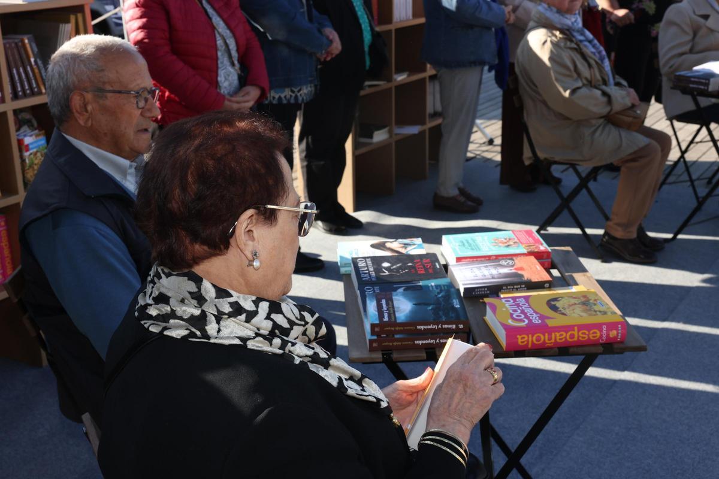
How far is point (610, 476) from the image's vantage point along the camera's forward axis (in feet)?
8.71

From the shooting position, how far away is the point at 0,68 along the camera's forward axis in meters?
3.09

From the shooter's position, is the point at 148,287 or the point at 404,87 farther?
the point at 404,87

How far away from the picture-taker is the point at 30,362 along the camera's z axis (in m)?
3.48

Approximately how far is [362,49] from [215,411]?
367 cm

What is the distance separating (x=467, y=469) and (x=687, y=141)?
5.66m

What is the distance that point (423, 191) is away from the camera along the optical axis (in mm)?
5781

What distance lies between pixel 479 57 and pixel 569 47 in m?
0.79

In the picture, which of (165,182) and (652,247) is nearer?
(165,182)

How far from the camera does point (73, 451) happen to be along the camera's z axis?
285 centimetres

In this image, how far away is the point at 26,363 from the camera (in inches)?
137

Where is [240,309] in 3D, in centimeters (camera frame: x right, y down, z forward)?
(-20, 12, 133)

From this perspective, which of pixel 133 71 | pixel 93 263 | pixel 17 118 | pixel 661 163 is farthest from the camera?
pixel 661 163

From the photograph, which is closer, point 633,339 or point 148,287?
point 148,287

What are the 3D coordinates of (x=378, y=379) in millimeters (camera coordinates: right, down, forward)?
(80, 592, 3262)

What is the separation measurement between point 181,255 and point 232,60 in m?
2.42

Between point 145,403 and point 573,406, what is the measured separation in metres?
2.22

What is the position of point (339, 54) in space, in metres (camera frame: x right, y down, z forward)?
(-0.12, -1.08, 4.50)

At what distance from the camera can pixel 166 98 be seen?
345 centimetres

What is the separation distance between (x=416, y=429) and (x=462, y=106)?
3657 mm

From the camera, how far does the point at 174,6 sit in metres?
3.26

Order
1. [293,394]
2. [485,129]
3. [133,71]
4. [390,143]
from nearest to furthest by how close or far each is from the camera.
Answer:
1. [293,394]
2. [133,71]
3. [390,143]
4. [485,129]

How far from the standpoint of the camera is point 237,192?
1312mm
